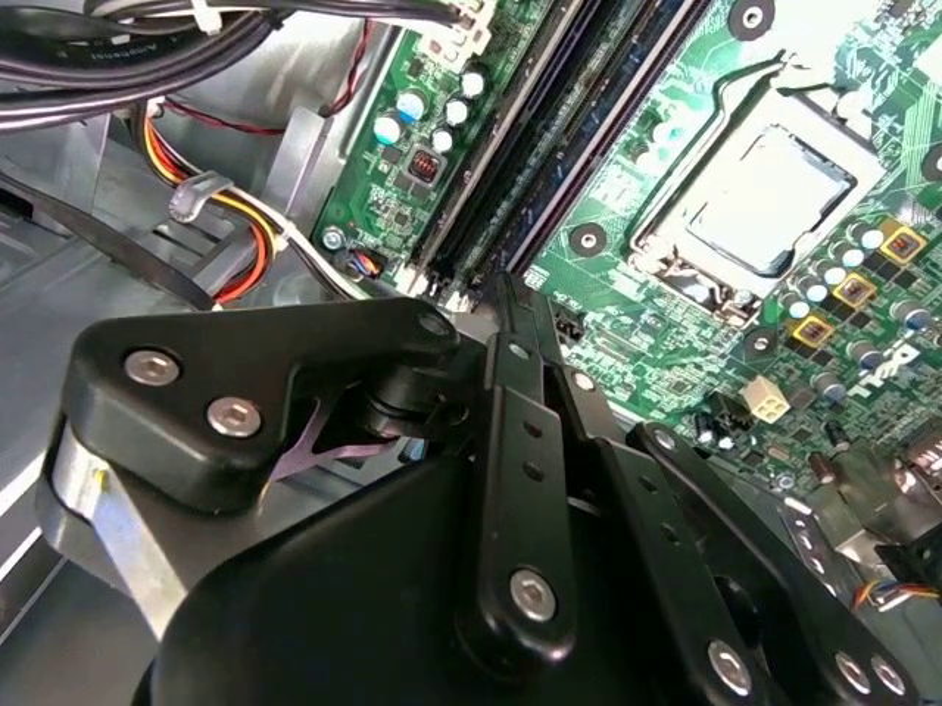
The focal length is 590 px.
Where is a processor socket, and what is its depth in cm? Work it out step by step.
Position in the image: (773, 175)
Edge pixels: (689, 152), (826, 236)
Size in pixels = sqrt((826 - 689)^2 + (236 - 152)^2) = 161 px
Real size: about 5.1 cm
Distance = focal length * real size / size in pixels = 590 * 5.1 / 161 = 18.7 cm
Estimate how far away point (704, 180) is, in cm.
17.5
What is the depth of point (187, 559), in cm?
6.7
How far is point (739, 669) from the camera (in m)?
0.066
